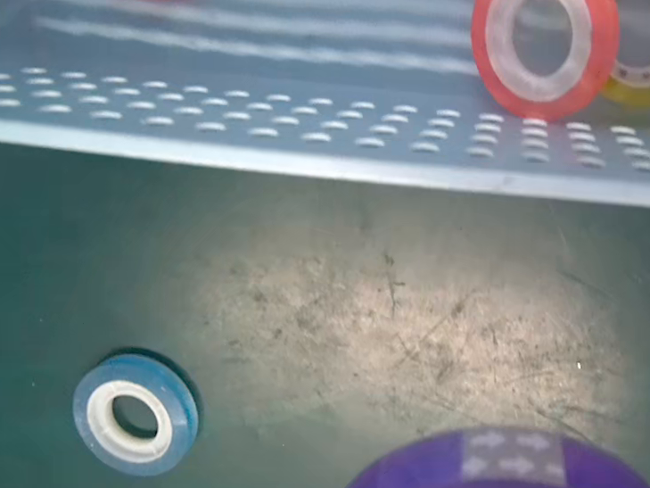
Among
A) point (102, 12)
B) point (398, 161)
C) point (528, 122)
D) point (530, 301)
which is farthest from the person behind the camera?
point (102, 12)

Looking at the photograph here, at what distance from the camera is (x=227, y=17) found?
0.238 m

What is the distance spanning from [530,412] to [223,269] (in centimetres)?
14.1

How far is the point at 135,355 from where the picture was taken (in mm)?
294

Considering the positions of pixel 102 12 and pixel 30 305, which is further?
pixel 30 305

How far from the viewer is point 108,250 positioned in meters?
0.283

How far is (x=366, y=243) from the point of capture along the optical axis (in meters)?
0.246

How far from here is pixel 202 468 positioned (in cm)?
30.1

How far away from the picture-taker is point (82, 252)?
287 millimetres

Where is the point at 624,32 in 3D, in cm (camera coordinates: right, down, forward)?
(9.8, -6.5, 18.1)

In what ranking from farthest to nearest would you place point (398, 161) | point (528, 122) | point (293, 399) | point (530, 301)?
point (293, 399), point (530, 301), point (528, 122), point (398, 161)

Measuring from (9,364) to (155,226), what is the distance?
10.1 cm

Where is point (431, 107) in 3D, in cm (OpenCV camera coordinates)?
(3.8, -4.3, 20.2)

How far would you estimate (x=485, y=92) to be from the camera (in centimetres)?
21.3

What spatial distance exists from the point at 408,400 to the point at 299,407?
50 millimetres

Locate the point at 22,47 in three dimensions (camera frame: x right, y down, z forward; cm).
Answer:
(-10.5, -6.7, 25.7)

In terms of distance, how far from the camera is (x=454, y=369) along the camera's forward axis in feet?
0.816

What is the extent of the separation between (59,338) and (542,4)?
24.5 cm

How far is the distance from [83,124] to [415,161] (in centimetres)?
8.8

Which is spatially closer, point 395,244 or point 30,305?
point 395,244

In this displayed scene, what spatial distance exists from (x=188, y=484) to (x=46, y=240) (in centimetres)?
12.0

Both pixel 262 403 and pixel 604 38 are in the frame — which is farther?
pixel 262 403

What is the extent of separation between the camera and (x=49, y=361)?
30.8 cm
